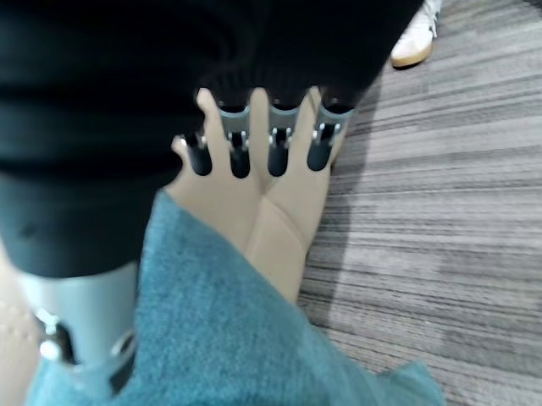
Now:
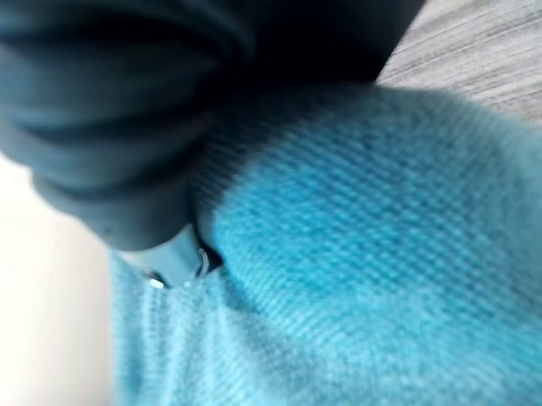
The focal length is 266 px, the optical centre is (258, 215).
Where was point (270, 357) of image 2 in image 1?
out of view
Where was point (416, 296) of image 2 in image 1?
out of view
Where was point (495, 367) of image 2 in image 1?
out of view
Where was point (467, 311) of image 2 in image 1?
out of view
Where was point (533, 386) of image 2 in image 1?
out of view
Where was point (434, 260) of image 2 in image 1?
out of view
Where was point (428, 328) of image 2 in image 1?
out of view
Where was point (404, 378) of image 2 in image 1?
out of view
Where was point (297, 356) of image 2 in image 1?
out of view
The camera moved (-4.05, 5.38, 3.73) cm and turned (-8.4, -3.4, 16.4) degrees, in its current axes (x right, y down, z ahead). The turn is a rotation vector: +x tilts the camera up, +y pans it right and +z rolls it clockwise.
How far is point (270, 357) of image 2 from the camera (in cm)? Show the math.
In image 1: out of view, so can't triangulate
Estimated depth ≈ 9.8 cm
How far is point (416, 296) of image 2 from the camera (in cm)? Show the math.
In image 1: out of view, so can't triangulate
Estimated depth ≈ 7.2 cm
